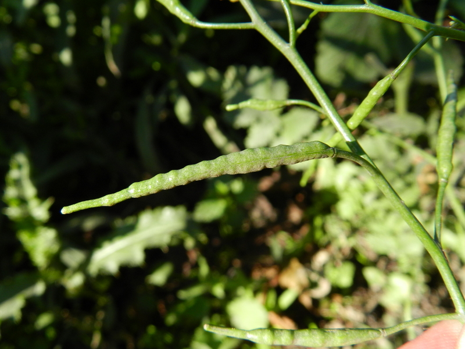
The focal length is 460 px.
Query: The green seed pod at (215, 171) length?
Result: 6cm
